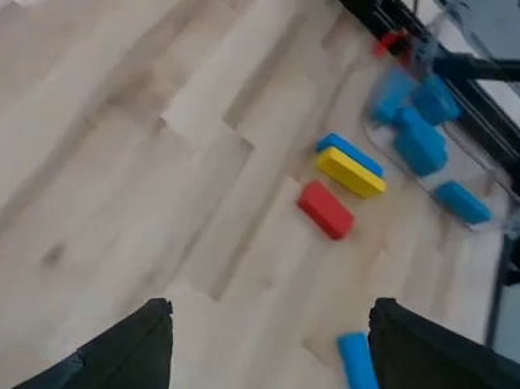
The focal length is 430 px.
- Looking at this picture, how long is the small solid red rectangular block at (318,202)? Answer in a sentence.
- Taking its longest dimension, the small solid red rectangular block at (318,202) measures about 6.2 centimeters.
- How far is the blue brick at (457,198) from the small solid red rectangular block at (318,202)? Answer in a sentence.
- The blue brick at (457,198) and the small solid red rectangular block at (318,202) sit about 21.7 centimeters from each other.
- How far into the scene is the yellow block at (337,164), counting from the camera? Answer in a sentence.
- The estimated depth of the yellow block at (337,164) from the camera is 44.1 centimeters.
